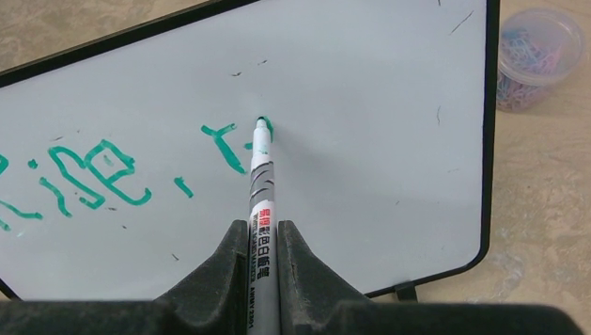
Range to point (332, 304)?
about 7.4 cm
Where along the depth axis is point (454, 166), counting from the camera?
about 22.1 cm
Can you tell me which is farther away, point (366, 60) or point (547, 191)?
point (547, 191)
